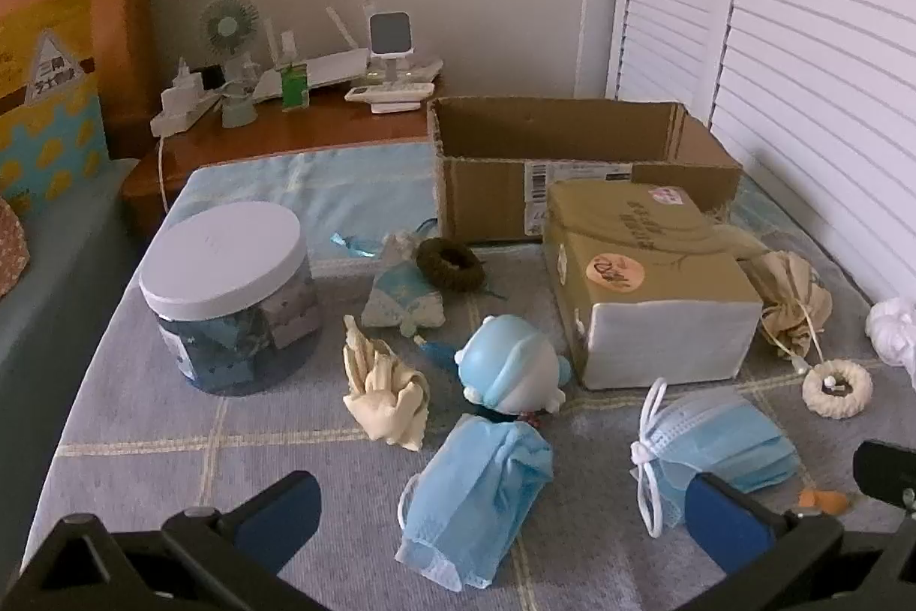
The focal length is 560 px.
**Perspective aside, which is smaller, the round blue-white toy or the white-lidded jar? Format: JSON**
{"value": "round blue-white toy"}

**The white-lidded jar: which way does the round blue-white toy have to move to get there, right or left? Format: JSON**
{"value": "left"}

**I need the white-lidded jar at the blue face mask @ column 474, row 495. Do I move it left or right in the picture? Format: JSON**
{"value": "right"}

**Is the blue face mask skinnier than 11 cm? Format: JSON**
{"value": true}

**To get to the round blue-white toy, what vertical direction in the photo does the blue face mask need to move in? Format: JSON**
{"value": "up"}

